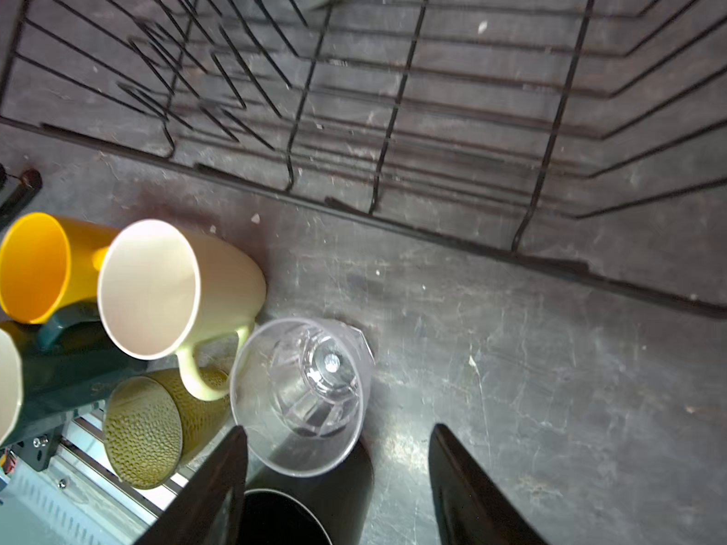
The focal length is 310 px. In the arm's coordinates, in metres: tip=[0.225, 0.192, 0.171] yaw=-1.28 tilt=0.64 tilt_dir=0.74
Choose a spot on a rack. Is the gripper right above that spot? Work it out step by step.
Rack: pixel (481, 129)
Spot straight below the gripper: (397, 359)
Error right in the image: about 0.067 m
Error up in the image: about 0.169 m
Image right, in the arm's axes = (cos(yaw), sin(yaw)) = (cos(-1.28), sin(-1.28)) = (0.287, -0.958)
Image up, in the arm's axes = (-sin(yaw), cos(yaw)) = (0.958, 0.287)
Move = error right * image right + error up * image up = 0.067 * (0.287, -0.958) + 0.169 * (0.958, 0.287) = (0.181, -0.016) m
Goal = tip + move = (0.225, 0.192) + (0.181, -0.016) = (0.406, 0.176) m
Length of the move = sqrt(0.181^2 + (-0.016)^2) = 0.182 m
Lined up (within 0.02 m)? 0.182 >= 0.02, so no
